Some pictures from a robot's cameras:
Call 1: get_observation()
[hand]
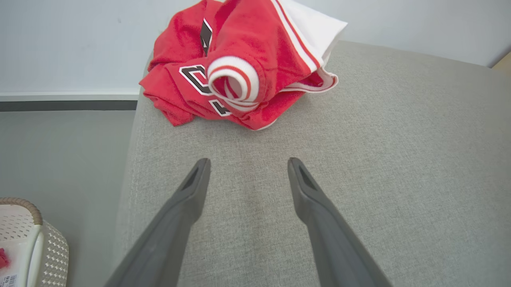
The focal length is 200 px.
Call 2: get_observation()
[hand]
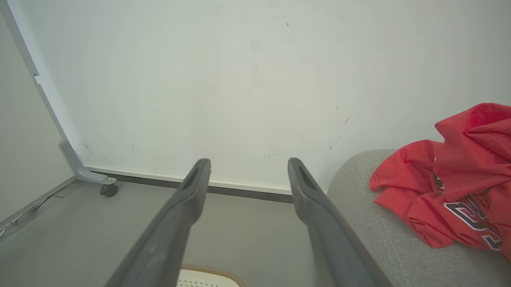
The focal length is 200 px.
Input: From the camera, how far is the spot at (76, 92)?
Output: 70.8 centimetres
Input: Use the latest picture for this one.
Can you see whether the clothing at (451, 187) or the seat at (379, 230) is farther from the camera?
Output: the seat
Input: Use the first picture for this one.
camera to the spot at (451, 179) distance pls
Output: 18.0 centimetres
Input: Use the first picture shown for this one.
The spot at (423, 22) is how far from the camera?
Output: 48.9 centimetres
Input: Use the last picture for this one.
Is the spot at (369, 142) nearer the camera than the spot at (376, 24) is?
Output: no
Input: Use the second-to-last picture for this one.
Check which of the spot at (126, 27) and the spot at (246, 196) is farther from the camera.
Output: the spot at (126, 27)
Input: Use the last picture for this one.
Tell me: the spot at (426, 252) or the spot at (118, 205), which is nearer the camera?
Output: the spot at (426, 252)
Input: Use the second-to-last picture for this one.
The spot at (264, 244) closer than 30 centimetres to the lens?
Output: yes
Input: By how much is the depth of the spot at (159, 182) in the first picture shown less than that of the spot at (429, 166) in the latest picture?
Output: 13.5 centimetres
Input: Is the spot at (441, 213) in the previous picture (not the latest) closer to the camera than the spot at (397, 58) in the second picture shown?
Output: yes
